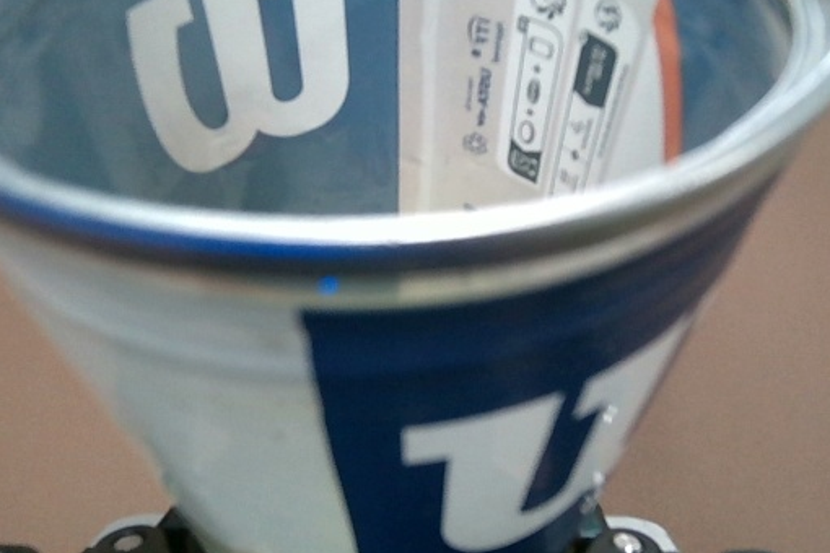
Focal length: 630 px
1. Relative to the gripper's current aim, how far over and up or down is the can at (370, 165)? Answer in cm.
Move 0.7cm left and 8.6cm up to align with the can at (370, 165).
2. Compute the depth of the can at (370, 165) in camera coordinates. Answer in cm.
I'd say 17.2cm.
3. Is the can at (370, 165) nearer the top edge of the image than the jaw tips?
Yes.
